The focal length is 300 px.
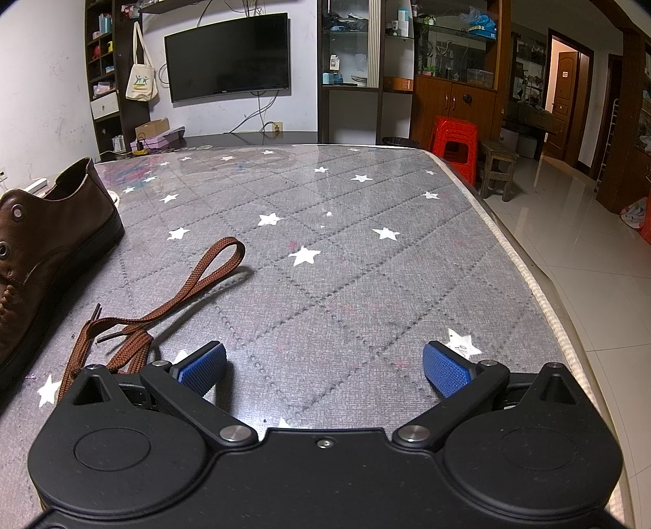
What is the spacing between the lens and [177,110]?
82.27 inches

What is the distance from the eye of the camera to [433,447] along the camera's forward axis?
5.1cm

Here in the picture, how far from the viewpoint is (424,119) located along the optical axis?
6.244 feet

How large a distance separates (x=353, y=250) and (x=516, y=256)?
144 millimetres

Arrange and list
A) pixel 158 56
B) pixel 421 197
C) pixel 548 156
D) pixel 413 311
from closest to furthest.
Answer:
pixel 413 311 → pixel 421 197 → pixel 158 56 → pixel 548 156

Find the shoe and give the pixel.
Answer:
(49, 252)

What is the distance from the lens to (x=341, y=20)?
141.5 cm

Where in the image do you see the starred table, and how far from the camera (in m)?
(346, 265), 0.218 m

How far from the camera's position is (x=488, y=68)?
5.697 feet

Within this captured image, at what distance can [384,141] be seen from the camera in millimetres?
1888

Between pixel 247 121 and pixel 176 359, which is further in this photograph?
pixel 247 121

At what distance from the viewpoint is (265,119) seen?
2.12m

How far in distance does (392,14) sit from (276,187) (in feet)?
6.29

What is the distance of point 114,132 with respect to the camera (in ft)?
6.54

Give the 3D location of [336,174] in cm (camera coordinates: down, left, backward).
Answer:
(-12.0, -1.4, -36.8)

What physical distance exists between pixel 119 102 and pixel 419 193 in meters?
2.58

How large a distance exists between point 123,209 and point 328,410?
1.096 ft

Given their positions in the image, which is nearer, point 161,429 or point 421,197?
point 161,429

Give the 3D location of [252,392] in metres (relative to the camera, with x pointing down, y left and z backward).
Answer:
(0.059, 0.035, -0.136)
